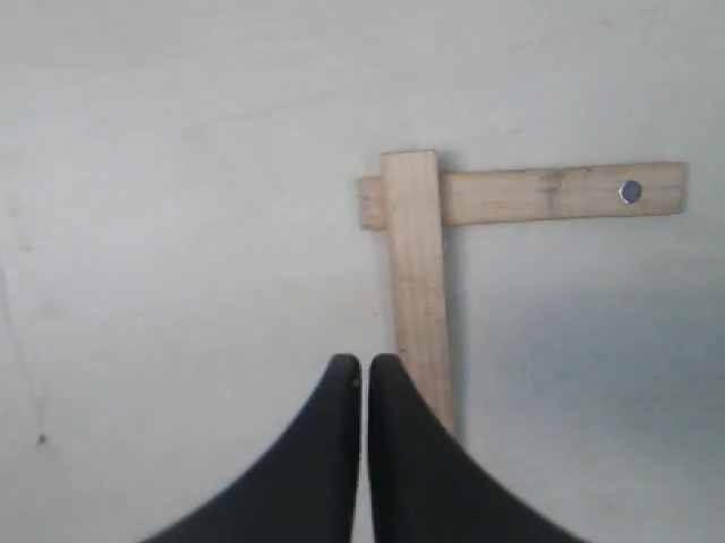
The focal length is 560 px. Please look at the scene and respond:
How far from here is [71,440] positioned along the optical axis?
0.204 m

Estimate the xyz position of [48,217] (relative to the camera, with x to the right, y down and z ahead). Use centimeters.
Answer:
(-10.9, -1.0, 19.7)

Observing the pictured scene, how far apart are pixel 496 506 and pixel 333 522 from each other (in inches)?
0.77

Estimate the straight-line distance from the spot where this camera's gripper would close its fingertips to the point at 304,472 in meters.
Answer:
0.047

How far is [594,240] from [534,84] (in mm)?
59

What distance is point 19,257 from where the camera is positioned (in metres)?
0.198

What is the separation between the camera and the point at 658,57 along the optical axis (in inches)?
7.65

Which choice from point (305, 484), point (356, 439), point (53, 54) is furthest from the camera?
point (53, 54)

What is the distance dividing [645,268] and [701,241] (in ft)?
0.072

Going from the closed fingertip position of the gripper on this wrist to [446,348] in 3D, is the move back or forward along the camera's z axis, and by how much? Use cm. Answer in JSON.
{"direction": "forward", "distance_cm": 7.7}

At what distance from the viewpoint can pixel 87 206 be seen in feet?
0.645

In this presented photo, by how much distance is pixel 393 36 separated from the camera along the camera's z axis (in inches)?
7.58

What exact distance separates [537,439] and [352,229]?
0.103m

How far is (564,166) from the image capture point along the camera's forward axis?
0.648ft

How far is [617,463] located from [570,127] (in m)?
0.124

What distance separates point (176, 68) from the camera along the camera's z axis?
0.631 feet

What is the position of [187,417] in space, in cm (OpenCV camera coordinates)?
(-6.3, 6.2, 20.4)

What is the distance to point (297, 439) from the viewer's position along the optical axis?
0.082 meters

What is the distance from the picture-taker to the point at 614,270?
20.1cm

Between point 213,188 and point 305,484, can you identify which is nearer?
point 305,484

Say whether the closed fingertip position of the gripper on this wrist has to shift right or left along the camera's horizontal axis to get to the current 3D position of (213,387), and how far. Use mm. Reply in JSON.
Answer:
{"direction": "left", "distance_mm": 55}

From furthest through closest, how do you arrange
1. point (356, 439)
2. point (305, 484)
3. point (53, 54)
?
point (53, 54) → point (356, 439) → point (305, 484)

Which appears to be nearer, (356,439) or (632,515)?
(356,439)

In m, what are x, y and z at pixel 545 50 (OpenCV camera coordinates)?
(0.064, -0.068, 0.194)

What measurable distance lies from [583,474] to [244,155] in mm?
170

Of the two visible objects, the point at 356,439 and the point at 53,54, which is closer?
the point at 356,439

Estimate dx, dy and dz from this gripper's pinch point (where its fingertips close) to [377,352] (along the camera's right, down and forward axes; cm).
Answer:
(0.5, 0.7, 8.4)
